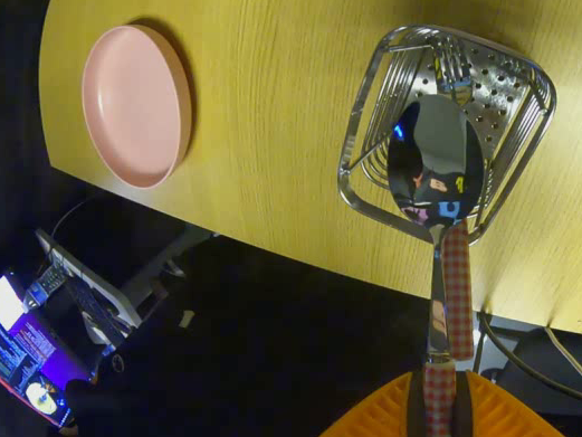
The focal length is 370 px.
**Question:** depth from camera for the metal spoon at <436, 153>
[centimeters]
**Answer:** 12.9 centimeters

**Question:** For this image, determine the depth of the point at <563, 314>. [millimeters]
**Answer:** 239 millimeters

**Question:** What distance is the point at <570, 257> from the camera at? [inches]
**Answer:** 8.4 inches

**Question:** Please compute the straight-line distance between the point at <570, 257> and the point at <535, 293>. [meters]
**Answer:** 0.052 meters

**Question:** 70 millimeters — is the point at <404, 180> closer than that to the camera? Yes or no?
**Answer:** no

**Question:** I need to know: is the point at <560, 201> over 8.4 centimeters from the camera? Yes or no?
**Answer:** yes

